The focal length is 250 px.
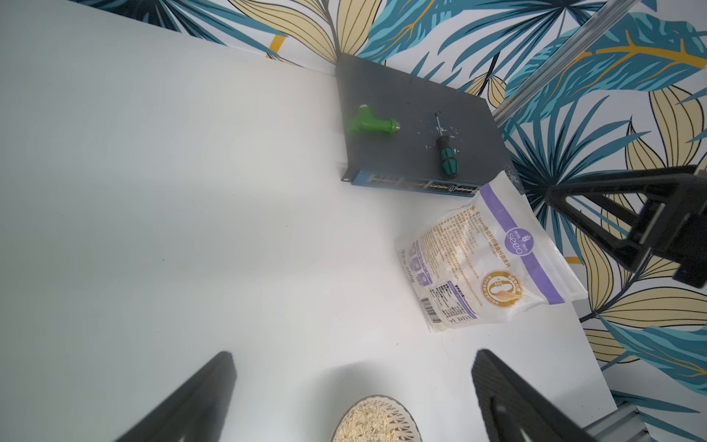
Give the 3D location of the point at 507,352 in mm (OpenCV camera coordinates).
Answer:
(280, 224, 447)

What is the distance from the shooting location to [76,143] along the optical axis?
0.32 m

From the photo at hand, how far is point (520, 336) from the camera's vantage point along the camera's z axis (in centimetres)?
47.2

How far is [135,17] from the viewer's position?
1.408 ft

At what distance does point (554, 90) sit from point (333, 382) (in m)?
0.84

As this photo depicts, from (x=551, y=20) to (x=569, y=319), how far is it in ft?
2.09

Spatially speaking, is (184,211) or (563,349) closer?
(184,211)

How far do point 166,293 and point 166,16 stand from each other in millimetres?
457

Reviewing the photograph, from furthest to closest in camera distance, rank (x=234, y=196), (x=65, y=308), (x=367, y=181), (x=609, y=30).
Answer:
(x=609, y=30) → (x=367, y=181) → (x=234, y=196) → (x=65, y=308)

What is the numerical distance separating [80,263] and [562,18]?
0.96 m

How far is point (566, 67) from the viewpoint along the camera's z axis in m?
0.64

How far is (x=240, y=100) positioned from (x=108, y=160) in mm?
209

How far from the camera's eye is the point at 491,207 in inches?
11.91

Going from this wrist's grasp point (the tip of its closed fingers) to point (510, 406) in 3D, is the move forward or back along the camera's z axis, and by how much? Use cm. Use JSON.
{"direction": "back", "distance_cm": 2.2}

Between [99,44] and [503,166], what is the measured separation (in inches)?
31.62

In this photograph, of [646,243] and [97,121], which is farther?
[97,121]

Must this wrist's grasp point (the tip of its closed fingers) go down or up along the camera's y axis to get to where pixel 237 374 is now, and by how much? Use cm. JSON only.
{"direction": "down", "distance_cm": 11.7}

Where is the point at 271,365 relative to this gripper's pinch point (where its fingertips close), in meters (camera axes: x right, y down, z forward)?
(-0.100, 0.115, 0.206)

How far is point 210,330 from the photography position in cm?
29.2

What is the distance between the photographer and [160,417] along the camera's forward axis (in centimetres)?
6.4

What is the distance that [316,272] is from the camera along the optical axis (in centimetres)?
37.0

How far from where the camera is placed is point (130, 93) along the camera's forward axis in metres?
0.37

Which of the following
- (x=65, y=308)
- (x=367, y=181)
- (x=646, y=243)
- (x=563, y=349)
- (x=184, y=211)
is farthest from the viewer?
(x=563, y=349)

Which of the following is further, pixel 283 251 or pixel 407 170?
pixel 407 170

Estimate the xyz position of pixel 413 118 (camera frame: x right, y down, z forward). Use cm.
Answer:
(13.2, -20.7, 54.0)

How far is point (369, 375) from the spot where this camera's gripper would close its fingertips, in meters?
0.29

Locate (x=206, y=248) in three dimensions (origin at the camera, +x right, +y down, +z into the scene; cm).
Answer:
(-19.2, 3.5, 32.5)
